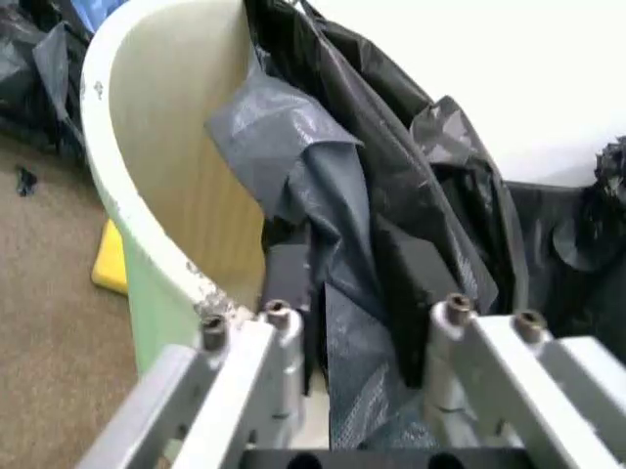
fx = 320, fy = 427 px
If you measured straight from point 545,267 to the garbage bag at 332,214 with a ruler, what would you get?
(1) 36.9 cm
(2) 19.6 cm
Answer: 1
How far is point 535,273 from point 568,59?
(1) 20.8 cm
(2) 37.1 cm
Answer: 1
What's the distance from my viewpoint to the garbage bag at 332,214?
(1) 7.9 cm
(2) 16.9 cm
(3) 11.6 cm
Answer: 3
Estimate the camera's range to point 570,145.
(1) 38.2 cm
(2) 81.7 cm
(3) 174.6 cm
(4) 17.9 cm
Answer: 1
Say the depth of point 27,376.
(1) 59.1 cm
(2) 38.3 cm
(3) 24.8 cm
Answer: 2
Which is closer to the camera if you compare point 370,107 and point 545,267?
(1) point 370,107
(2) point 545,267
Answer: 1
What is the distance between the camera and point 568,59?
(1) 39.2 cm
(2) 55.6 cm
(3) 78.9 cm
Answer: 1
